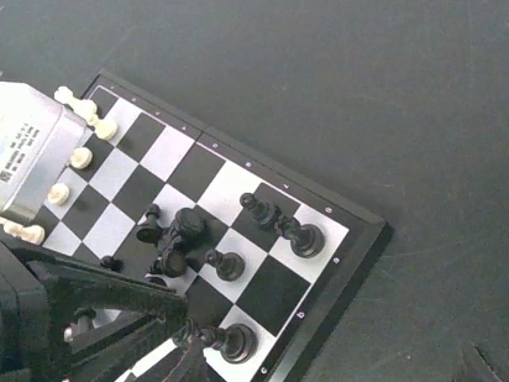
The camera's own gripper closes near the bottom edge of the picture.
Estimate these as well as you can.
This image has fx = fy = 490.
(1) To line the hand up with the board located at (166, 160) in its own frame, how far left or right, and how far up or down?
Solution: Move 10.5 cm left and 4.0 cm down.
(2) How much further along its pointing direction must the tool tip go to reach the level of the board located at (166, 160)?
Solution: About 22.2 cm.
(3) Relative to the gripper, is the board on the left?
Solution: Yes.
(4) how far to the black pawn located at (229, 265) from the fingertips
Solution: It's 16.3 cm.
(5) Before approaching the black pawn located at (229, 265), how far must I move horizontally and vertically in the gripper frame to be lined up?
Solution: Shift 5.1 cm left and 6.7 cm down.
